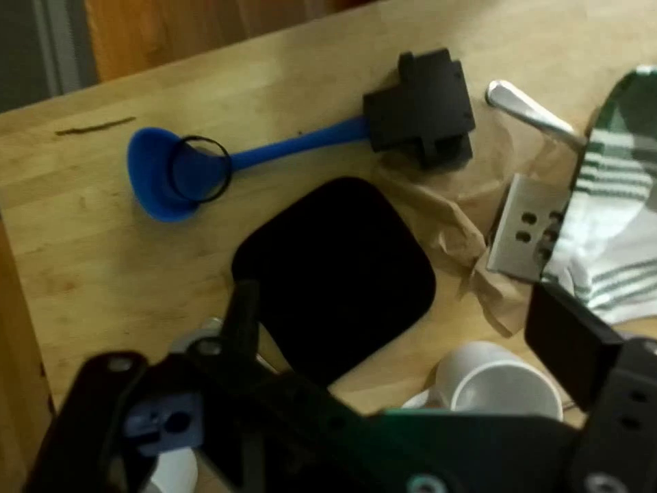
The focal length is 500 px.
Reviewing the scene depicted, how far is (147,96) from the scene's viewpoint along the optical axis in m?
0.478

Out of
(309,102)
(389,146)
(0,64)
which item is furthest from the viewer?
(0,64)

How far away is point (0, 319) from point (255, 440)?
5.506 feet

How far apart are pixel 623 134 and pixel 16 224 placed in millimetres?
577

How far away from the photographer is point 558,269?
0.456 metres

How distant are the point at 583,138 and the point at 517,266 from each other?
0.128 m

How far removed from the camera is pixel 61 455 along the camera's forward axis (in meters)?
0.080

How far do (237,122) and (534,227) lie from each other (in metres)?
0.290

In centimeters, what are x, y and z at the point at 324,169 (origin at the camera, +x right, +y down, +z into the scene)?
(-0.4, -7.3, 47.9)

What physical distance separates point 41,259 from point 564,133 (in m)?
0.516

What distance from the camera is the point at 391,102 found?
0.432 metres

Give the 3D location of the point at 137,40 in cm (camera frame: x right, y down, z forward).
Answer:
(-53.0, -57.1, 136.6)

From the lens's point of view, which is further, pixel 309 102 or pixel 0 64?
pixel 0 64

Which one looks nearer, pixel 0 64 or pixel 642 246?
pixel 642 246

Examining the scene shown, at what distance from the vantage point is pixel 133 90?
0.478 metres

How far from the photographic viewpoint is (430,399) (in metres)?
0.463

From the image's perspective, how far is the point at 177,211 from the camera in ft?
1.524

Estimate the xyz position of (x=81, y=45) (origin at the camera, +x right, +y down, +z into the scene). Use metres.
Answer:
(-0.697, -0.566, 1.375)

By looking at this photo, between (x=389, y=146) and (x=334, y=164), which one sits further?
(x=334, y=164)

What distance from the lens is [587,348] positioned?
13.2cm

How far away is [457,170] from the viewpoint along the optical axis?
0.475 metres

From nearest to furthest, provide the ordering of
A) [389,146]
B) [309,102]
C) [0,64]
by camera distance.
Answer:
[389,146] → [309,102] → [0,64]
